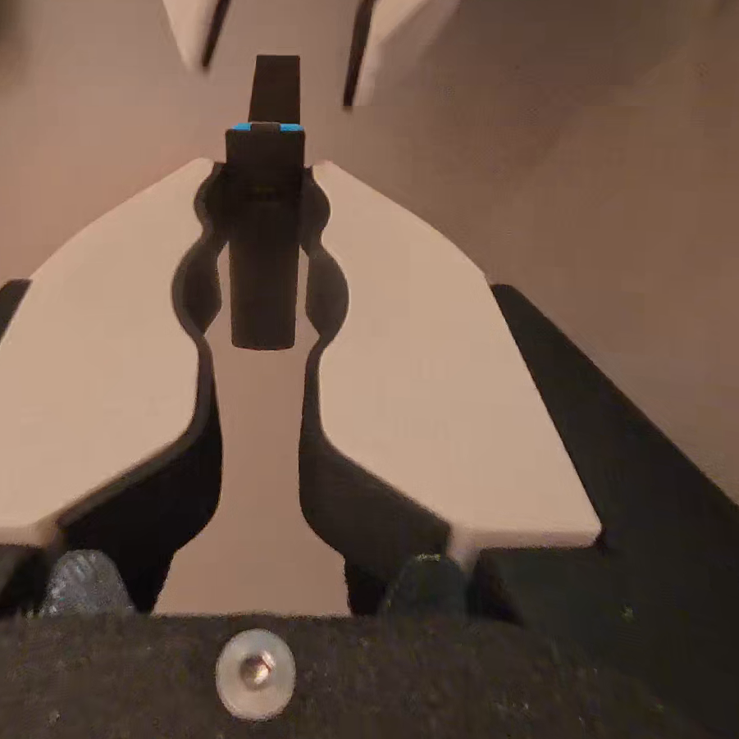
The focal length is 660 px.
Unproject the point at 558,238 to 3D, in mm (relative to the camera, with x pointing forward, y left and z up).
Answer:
(260, -70, 54)

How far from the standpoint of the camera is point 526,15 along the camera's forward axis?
0.844ft

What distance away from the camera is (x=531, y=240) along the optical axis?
0.855ft

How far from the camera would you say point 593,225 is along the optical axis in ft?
0.852

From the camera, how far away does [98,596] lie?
6.0 centimetres

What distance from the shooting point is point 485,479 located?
2.95 inches

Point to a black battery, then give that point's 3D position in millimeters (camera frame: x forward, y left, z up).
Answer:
(259, 250), at (129, 22, 25)

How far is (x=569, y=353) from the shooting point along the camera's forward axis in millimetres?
90

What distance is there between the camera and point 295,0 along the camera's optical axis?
0.260m

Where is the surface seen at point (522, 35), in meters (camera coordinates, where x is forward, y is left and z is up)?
(0.258, -0.063, 0.139)

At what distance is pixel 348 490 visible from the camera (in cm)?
7.4
